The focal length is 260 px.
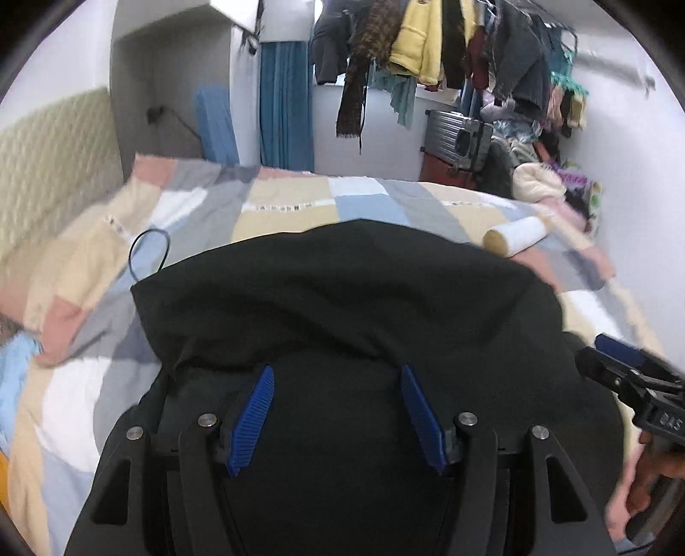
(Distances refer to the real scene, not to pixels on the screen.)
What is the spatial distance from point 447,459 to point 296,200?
0.696 meters

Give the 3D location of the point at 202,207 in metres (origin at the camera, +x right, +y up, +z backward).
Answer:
(-0.371, 0.251, -0.623)

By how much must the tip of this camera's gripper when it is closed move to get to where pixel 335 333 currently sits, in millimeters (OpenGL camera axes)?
(-1, 17, -7)

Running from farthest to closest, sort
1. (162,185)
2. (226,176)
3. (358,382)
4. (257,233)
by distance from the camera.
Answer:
1. (226,176)
2. (162,185)
3. (257,233)
4. (358,382)

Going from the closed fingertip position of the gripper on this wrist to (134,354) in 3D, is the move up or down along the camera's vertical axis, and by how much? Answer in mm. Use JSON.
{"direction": "down", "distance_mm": 47}

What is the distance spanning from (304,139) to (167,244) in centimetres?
172.5

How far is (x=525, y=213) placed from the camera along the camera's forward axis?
0.794 m

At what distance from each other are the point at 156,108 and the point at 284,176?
3.069 ft

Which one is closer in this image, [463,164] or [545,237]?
[545,237]

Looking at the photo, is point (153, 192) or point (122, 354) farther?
point (153, 192)

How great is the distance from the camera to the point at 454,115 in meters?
1.423

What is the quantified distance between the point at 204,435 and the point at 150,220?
726mm

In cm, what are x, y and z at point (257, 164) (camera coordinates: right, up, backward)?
(-61.4, 102.9, -176.2)

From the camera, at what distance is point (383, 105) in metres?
1.705

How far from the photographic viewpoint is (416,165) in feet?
6.945

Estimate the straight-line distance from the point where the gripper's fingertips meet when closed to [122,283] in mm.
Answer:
522

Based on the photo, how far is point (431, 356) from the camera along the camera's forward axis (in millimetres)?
133

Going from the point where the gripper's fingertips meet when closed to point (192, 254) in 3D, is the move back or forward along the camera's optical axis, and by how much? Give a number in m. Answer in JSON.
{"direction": "forward", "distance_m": 0.347}

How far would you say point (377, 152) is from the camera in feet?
6.635

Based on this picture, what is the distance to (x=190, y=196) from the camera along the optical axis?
2.184ft

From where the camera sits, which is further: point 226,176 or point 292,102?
point 292,102

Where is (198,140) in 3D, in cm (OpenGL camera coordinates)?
(-72.0, 82.4, -104.3)

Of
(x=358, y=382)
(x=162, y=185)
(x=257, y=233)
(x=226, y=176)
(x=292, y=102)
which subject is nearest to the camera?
(x=358, y=382)

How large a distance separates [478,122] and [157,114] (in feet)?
6.457

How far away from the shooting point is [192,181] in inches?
27.74

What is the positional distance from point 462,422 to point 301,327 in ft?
0.310

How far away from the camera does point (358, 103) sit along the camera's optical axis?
1076 millimetres
